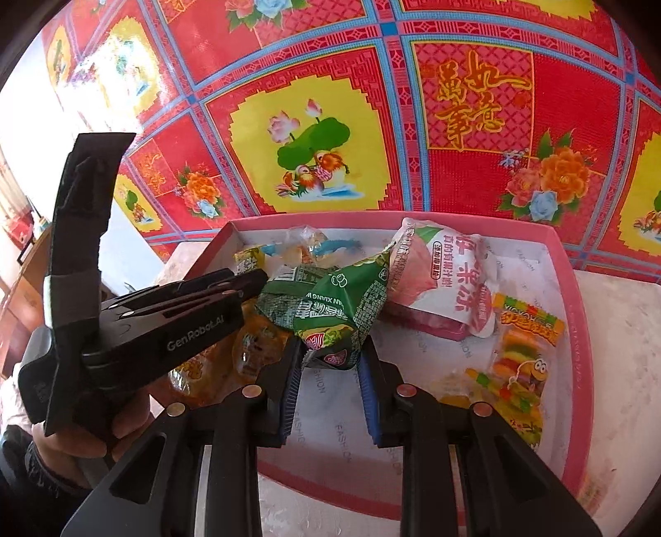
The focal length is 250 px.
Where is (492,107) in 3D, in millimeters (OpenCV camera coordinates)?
(86, -90, 92)

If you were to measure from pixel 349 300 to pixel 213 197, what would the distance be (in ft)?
0.621

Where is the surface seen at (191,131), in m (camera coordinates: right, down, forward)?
(-0.118, -0.121, 0.163)

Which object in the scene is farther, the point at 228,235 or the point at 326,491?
the point at 228,235

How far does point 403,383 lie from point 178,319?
8.9 centimetres

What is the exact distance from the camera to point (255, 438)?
0.060 m

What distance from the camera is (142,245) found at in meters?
0.433

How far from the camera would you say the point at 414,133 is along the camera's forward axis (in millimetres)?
124

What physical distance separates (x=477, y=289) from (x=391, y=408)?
8.7 cm

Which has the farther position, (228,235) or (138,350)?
(228,235)

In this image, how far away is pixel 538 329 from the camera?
100 mm

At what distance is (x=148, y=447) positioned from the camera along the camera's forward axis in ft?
0.144

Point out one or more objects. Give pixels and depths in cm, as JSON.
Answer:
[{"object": "green pea packet", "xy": [342, 313], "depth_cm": 10.7}]

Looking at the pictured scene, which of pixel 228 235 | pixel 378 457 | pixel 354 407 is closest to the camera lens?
pixel 378 457

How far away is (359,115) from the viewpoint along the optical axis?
0.126 meters

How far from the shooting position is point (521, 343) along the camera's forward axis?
9.9cm

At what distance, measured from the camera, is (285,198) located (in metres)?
0.199

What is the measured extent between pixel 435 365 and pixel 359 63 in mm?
172
